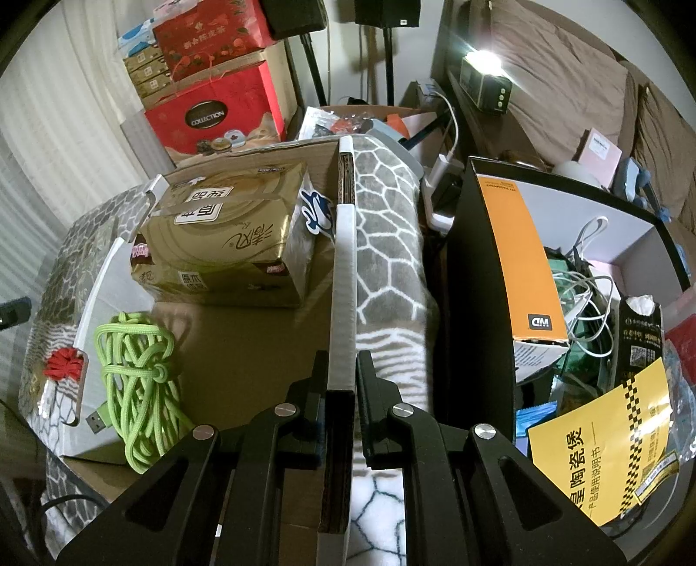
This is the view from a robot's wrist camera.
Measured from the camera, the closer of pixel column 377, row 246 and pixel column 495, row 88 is pixel column 377, row 246.
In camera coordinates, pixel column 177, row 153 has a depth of 548 millimetres.
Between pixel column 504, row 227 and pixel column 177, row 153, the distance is 754 millimetres.
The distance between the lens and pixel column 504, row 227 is 141 millimetres.
